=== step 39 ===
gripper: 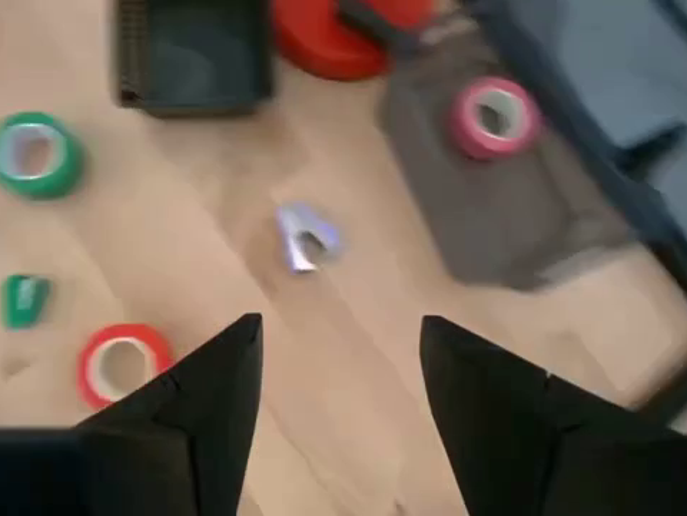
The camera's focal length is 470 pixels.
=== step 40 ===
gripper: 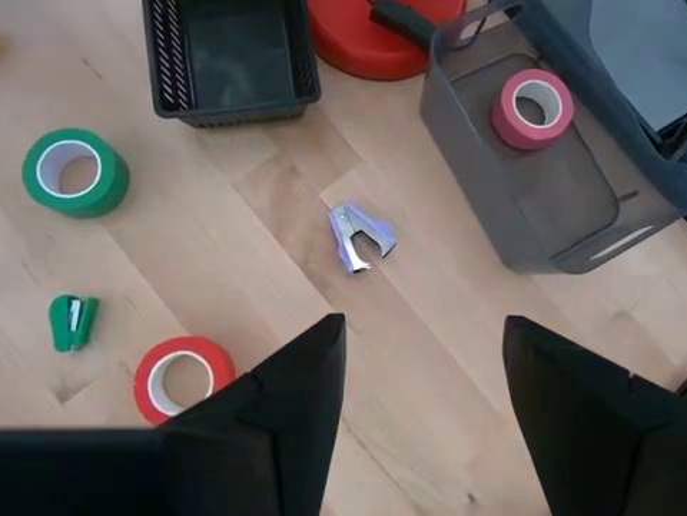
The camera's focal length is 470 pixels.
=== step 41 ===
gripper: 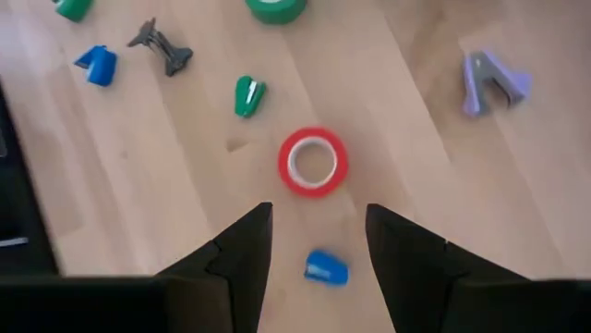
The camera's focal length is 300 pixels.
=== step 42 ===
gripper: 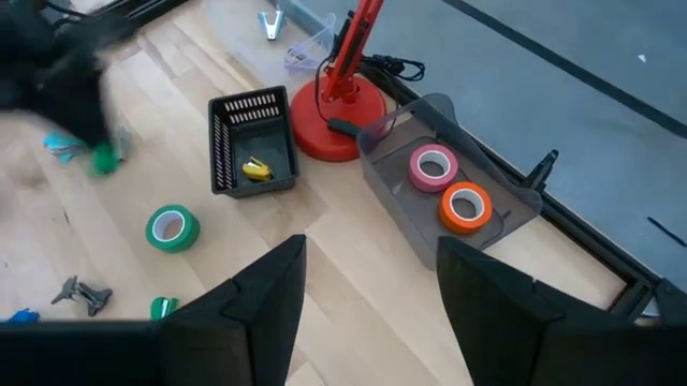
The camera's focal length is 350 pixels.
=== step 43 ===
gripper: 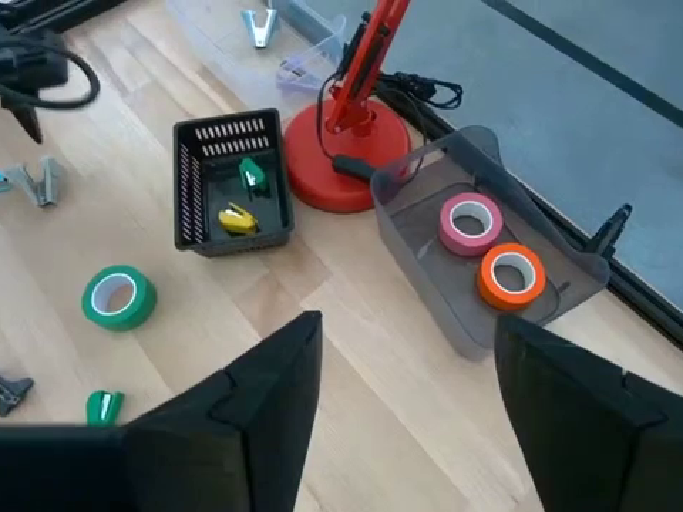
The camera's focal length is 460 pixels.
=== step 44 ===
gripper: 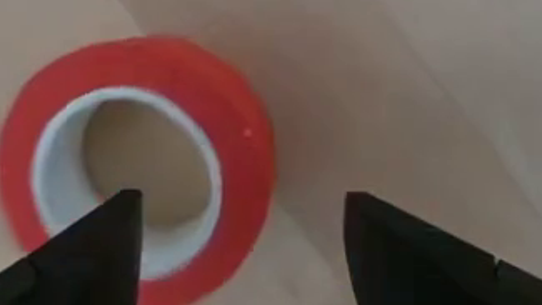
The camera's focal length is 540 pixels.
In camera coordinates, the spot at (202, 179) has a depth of 13.9 centimetres.
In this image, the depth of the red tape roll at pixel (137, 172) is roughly 14.0 centimetres.
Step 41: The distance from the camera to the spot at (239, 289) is 6.4 centimetres.
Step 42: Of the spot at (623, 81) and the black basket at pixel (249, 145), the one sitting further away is the spot at (623, 81).
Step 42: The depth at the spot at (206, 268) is 45.0 centimetres.
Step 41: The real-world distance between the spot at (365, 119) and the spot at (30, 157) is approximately 38.0 centimetres.
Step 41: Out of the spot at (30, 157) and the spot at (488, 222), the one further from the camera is the spot at (30, 157).
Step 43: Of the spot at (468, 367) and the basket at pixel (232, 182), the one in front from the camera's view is the spot at (468, 367).
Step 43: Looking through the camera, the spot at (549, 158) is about 153.5 centimetres away.
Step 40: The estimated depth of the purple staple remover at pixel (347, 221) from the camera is 36.0 centimetres.
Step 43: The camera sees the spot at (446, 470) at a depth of 39.1 centimetres.
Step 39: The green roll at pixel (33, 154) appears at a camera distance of 33.3 centimetres.
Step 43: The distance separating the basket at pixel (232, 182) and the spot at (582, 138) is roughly 145.0 centimetres.
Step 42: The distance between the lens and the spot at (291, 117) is 48.7 centimetres.
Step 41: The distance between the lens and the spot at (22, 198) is 33.9 centimetres.
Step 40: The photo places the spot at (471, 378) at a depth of 35.8 centimetres.
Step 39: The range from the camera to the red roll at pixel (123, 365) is 33.1 centimetres.
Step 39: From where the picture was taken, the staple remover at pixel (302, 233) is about 35.8 centimetres away.
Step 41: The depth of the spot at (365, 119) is 28.0 centimetres.
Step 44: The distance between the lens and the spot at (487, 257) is 8.2 centimetres.
